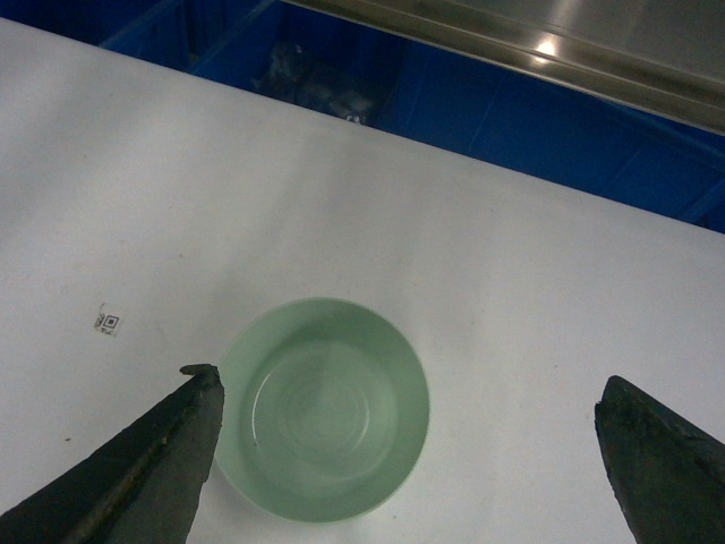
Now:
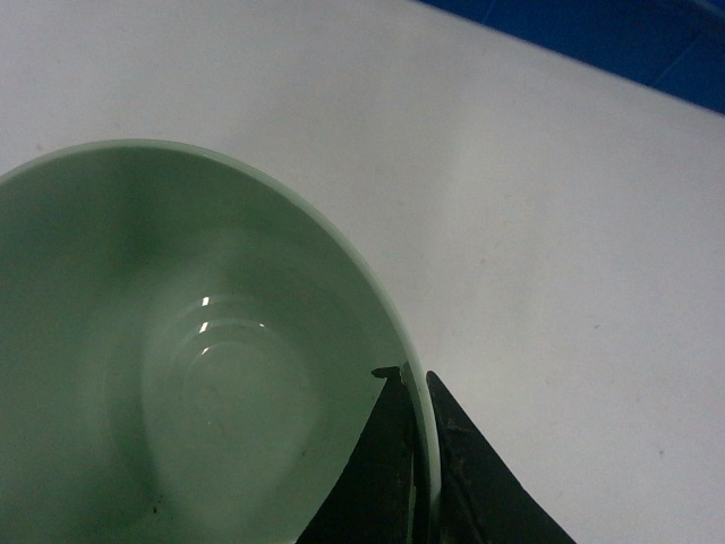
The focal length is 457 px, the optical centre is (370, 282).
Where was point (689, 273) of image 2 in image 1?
[621, 336]
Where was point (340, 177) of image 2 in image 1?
[377, 279]
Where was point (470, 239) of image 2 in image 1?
[465, 317]
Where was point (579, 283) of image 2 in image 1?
[541, 345]
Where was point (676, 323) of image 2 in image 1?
[613, 371]
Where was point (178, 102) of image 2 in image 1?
[274, 235]
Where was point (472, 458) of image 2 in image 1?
on the gripper
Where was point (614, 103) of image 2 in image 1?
[564, 219]
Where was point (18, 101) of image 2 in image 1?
[180, 240]
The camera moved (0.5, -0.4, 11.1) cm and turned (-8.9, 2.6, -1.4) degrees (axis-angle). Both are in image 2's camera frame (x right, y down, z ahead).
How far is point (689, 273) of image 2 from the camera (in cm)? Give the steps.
In image 1: (621, 336)
Lens distortion: small
Corrected for the turn = (621, 336) rotated by (8.9, -2.6, 1.4) degrees = (592, 270)
Parallax in x = 592 - 689 = -97 px
Pixels from centre = 592 - 370 = 222 px
Depth = (focal length * move right - pixels from centre * move ahead) / parallax = (457 * 0.5 - 222 * 11.1) / (-97) = (228.5 - 2464.2) / (-97) = -2235.7 / (-97) = 23.0 cm
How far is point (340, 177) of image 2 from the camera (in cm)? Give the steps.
In image 1: (377, 279)
Lens distortion: small
Corrected for the turn = (377, 279) rotated by (8.9, -2.6, 1.4) degrees = (357, 207)
Parallax in y = 207 - 177 = 30 px
Pixels from centre = 207 - 282 = -75 px
Depth = (focal length * move down - pixels from centre * move ahead) / parallax = (457 * (-0.4) - (-75) * 11.1) / 30 = (-182.8 - (-832.5)) / 30 = 649.7 / 30 = 21.7 cm
